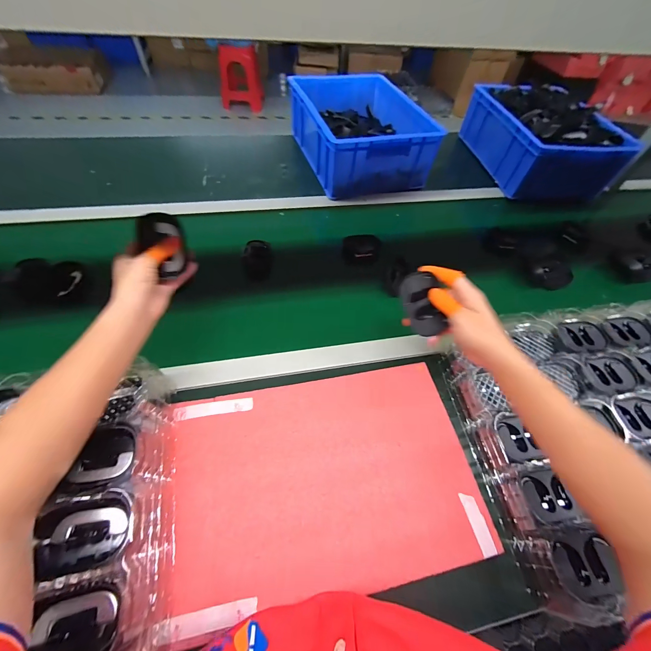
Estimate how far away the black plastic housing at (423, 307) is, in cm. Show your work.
Endpoints: (417, 271), (428, 337)
Actual size ≈ 9.5 cm
Size in the image = √((428 - 417)² + (337 - 271)²) = 67 px
Focal length ≈ 300 px
Depth = focal length · actual size / size in the image = 300 · 9.5 / 67 = 42.5 cm
